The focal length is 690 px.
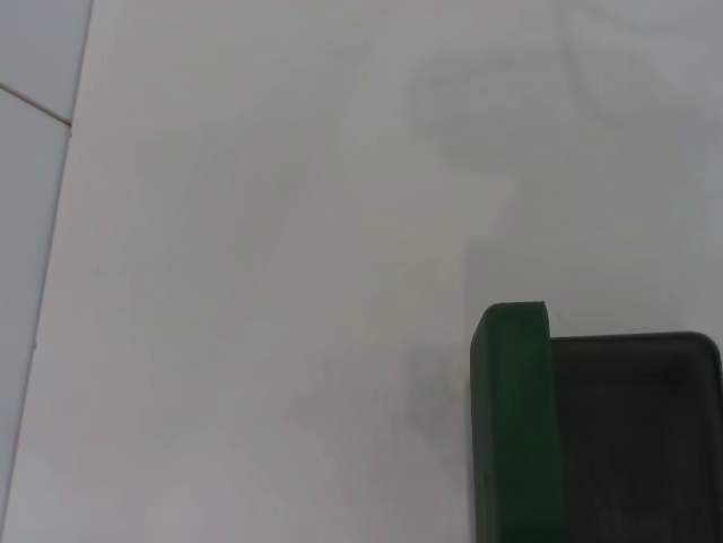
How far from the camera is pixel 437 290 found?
1.011 feet

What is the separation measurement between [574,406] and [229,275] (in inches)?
7.26

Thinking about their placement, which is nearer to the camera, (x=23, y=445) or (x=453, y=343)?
(x=453, y=343)

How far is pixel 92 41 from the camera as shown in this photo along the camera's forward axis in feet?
1.50

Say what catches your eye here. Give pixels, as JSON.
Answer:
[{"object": "case", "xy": [515, 430]}]

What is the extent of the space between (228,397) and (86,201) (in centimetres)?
16.5

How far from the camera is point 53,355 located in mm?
400

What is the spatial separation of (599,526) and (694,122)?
16.2cm

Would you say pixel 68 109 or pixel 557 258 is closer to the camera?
pixel 557 258

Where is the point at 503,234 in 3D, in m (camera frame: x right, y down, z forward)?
(0.065, -0.018, 0.301)

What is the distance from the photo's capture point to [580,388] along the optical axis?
10.55 inches

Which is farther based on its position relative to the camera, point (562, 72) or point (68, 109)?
point (68, 109)

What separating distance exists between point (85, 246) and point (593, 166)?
28.8 cm

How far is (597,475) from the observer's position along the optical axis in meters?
0.26

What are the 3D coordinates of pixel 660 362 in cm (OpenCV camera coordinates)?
(11.2, 3.2, 25.5)

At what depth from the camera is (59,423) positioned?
0.39 m

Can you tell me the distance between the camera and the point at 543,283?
0.945 feet

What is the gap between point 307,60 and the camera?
375mm
